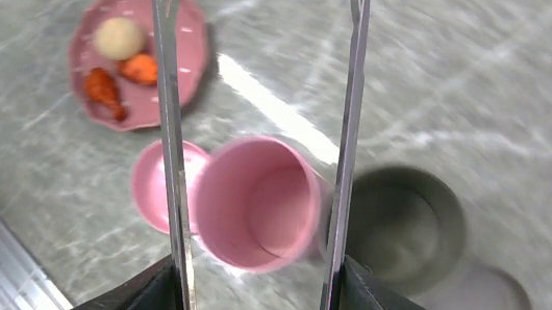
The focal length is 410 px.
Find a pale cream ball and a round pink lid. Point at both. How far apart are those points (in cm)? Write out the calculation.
Pale cream ball: pixel (118, 36), depth ≈ 47.8 cm
Round pink lid: pixel (148, 177), depth ≈ 49.6 cm
Difference across the image ≈ 16.7 cm
Depth difference = 49.6 − 47.8 = 1.8 cm
Total distance = √(difference across the image² + depth difference²) = √(16.7² + 1.8²) = 16.8 cm
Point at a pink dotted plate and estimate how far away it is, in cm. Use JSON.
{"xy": [127, 0], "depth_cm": 52.9}
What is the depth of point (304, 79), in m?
0.475
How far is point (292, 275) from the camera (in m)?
0.467
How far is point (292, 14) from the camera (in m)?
0.482
